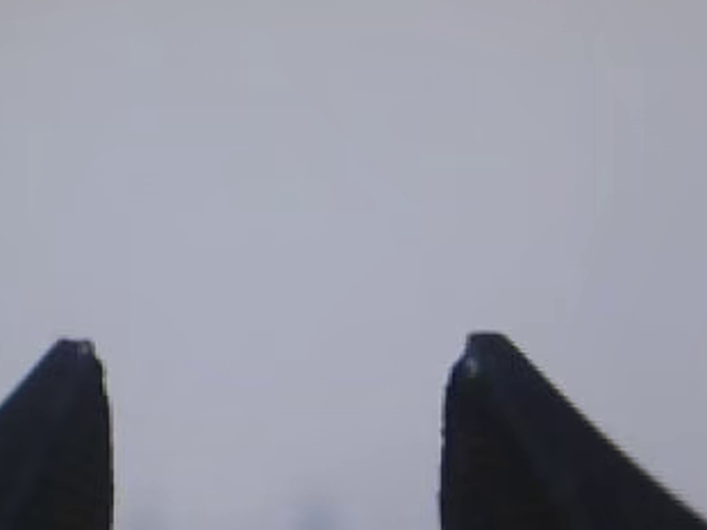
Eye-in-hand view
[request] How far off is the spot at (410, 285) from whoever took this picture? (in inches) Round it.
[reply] About 15 inches.
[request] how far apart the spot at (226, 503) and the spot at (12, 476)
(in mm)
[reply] Roughly 253 millimetres.
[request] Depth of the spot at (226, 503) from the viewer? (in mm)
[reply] 336 millimetres.
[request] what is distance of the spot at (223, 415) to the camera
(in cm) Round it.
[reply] Close to 35 centimetres.
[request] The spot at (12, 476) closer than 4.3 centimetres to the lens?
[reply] Nope
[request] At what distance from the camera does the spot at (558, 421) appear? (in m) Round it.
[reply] That's 0.10 metres.
